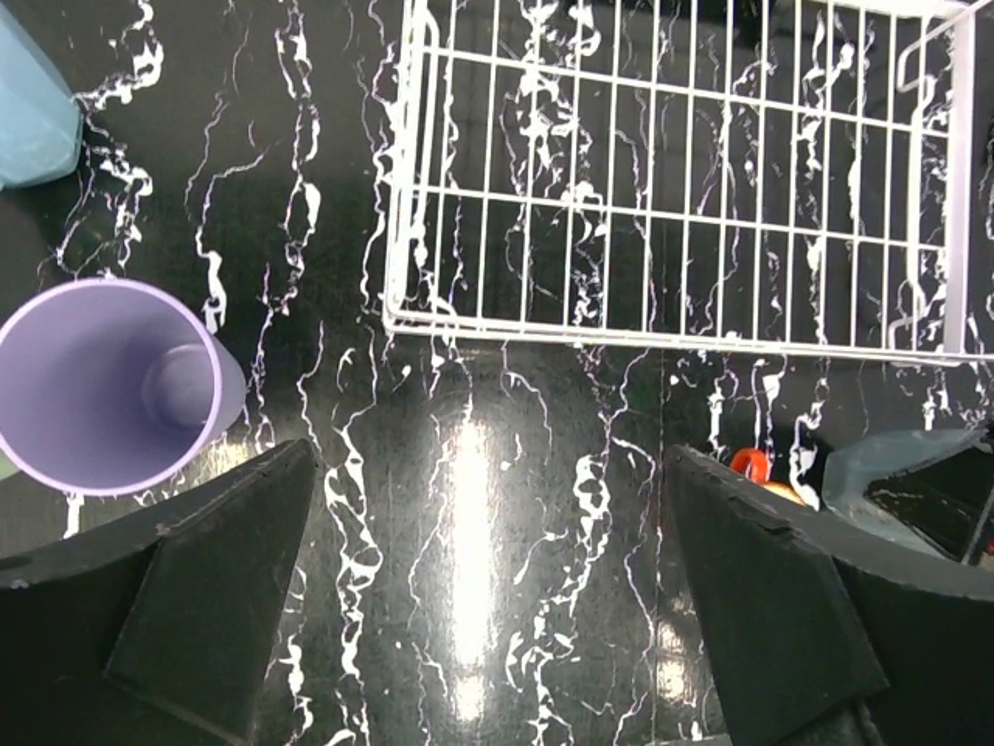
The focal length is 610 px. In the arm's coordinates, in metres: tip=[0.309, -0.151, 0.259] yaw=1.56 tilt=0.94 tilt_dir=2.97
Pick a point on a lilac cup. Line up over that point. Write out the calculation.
Lilac cup: at (118, 384)
Spot straight below the gripper: (410, 428)
Error right in the image ≈ -0.163 m
Error up in the image ≈ 0.022 m
Image right, in the arm's axes = (cos(yaw), sin(yaw)) = (cos(1.56), sin(1.56)) = (0.011, 1.000)
Image up, in the arm's axes = (-sin(yaw), cos(yaw)) = (-1.000, 0.011)
Move = error right · image right + error up · image up = -0.163 · (0.011, 1.000) + 0.022 · (-1.000, 0.011) = (-0.024, -0.163) m
Target = tip + move = (0.309, -0.151) + (-0.024, -0.163) = (0.285, -0.314) m
Length of the move = √((-0.024)² + (-0.163)²) = 0.165 m
Lined up before moving (within 0.02 m)? 0.165 ≥ 0.02, so no
